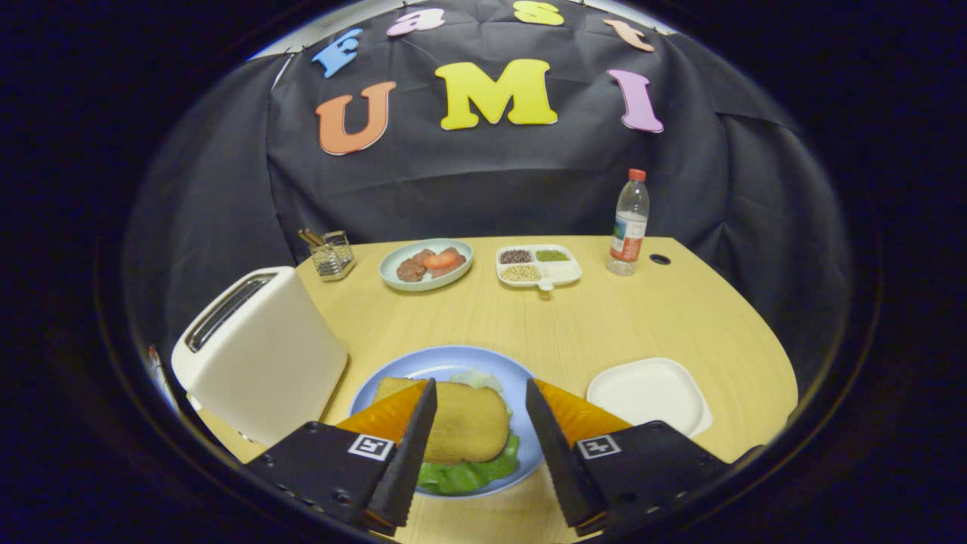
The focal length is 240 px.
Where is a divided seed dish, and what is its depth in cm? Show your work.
Location: (538, 265)
Endpoints: (495, 267), (580, 267)
Apparent size = 580 − 495 = 85 px
True size ≈ 16.6 cm
Distance = focal length × true size / apparent size = 240 × 16.6 / 85 = 46.9 cm
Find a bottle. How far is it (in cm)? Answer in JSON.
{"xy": [628, 223], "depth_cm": 37.8}
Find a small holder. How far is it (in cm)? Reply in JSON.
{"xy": [330, 255], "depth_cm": 45.4}
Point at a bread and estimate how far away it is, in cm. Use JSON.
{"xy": [464, 421], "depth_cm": 16.8}
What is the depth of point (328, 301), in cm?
42.2
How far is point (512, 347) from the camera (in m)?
0.299
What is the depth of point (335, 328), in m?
0.340
